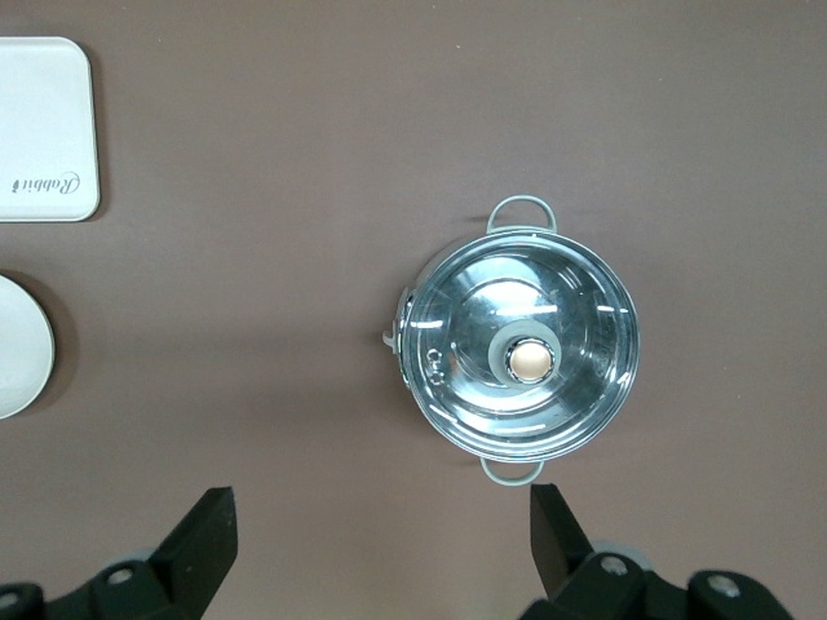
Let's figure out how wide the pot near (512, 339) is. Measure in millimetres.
approx. 251 mm

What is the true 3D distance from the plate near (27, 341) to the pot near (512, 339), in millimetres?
approx. 624 mm

